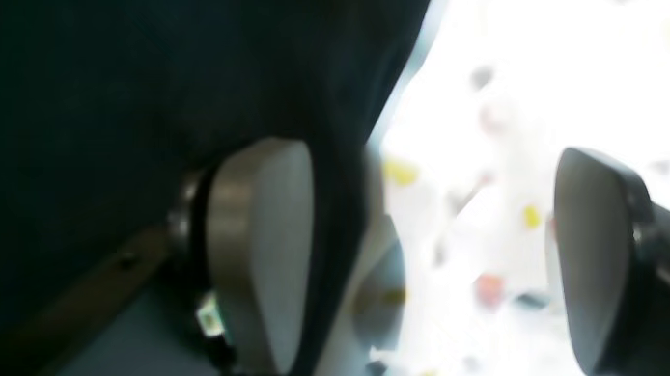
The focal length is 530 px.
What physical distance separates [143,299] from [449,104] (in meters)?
0.123

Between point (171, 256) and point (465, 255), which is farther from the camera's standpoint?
point (465, 255)

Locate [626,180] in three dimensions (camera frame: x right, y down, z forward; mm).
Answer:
(47, -1, 79)

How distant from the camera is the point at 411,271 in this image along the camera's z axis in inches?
7.00

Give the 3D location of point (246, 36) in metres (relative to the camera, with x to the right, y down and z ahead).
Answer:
(-0.025, -0.046, 0.172)

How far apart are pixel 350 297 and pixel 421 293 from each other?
2.5 cm

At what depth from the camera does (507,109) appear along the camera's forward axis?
169mm

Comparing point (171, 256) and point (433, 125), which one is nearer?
point (171, 256)

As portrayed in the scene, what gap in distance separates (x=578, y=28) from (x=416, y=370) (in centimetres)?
12.6

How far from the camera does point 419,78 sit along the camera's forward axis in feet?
0.578

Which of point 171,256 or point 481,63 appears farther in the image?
point 481,63

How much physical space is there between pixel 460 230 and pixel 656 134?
70 millimetres

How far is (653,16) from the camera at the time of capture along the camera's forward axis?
0.514 feet

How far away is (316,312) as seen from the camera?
0.605 feet

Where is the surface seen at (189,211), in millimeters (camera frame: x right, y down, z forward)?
(-22, 4, 88)

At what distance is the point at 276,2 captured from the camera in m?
0.169

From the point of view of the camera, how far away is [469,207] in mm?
172

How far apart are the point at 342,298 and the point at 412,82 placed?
7.8cm

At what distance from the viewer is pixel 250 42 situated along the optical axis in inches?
6.75

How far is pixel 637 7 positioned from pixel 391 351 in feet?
0.456

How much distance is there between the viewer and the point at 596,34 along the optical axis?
161 millimetres
